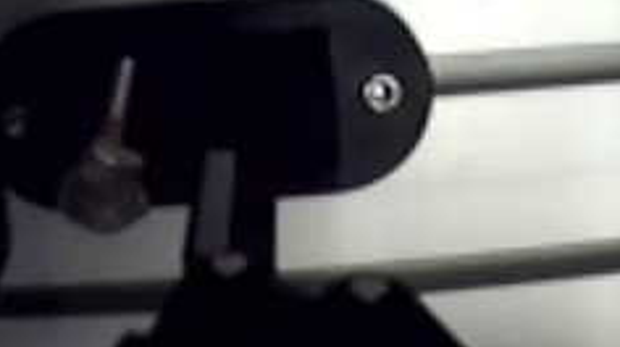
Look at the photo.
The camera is 22.3 cm above the tabletop.
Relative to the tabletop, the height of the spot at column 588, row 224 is 0.0 cm.
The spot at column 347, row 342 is 11.5 cm above the tabletop.
